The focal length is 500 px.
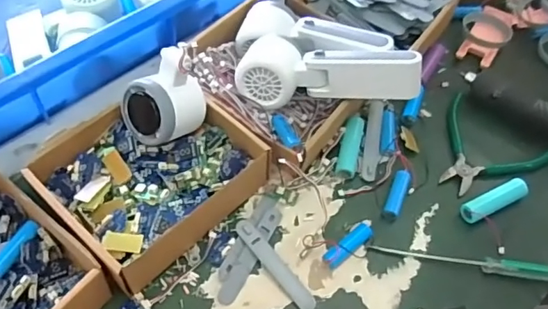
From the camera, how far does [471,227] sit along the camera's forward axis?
1.498ft

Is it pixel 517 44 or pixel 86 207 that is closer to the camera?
pixel 86 207

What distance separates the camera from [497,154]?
21.00 inches

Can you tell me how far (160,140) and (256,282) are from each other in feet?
0.481

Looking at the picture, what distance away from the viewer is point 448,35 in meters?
0.610

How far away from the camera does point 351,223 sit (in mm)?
454

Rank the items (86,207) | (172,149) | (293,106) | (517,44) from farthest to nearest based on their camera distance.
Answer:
1. (517,44)
2. (293,106)
3. (172,149)
4. (86,207)

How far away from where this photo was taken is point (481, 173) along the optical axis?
487 millimetres

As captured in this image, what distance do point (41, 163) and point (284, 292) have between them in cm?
23.3

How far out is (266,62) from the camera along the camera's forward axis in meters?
0.458

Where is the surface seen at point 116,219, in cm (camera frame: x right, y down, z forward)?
(-13.0, 5.3, 40.9)

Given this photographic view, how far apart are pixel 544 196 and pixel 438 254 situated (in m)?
0.122

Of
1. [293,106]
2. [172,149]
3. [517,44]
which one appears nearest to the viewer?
[172,149]

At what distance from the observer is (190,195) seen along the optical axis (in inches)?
16.69

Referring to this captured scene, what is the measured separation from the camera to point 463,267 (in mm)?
436

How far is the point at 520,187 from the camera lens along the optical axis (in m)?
0.465

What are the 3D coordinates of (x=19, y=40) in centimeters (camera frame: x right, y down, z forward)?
(-27.8, -12.5, 54.2)

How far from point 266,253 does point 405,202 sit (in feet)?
0.463

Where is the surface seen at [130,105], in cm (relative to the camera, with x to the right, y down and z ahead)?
(-12.6, -4.3, 43.7)

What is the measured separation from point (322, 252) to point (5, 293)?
25.5cm

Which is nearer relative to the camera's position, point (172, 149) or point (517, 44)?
point (172, 149)

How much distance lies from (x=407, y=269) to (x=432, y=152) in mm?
134

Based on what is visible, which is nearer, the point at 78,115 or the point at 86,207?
the point at 86,207
